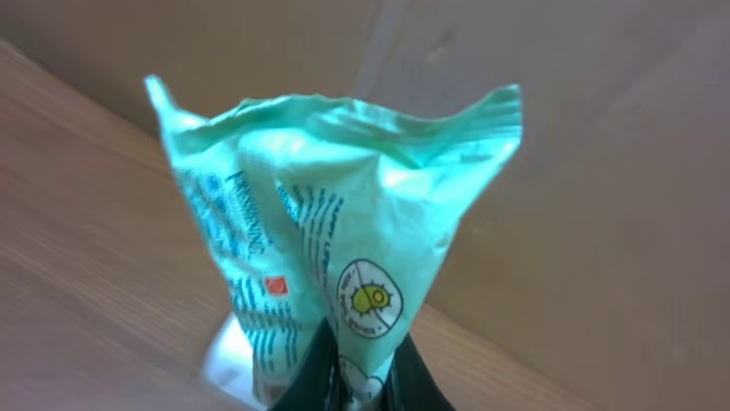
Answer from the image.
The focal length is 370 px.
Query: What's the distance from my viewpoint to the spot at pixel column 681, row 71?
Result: 0.192 m
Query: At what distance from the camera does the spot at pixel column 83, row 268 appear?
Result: 0.301 m
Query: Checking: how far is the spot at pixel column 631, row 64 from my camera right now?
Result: 0.199 m
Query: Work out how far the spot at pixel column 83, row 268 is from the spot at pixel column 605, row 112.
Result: 0.397 m
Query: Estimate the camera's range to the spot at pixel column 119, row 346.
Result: 0.276 m
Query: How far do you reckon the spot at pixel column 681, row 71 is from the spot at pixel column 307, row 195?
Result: 0.226 m
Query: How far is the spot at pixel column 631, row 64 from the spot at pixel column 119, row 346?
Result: 0.384 m
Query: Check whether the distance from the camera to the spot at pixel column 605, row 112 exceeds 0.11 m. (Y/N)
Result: Y
